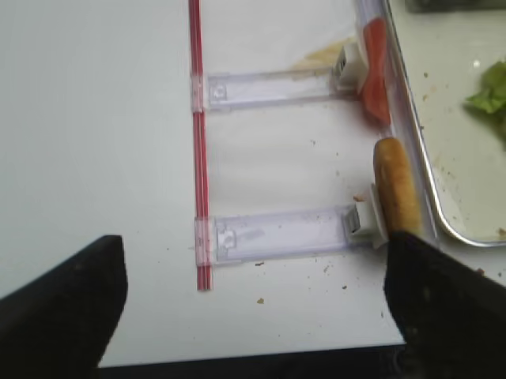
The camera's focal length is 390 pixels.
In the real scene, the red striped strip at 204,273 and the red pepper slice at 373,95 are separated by 20.0 cm, point to point.
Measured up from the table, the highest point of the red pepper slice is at 5.1 cm.
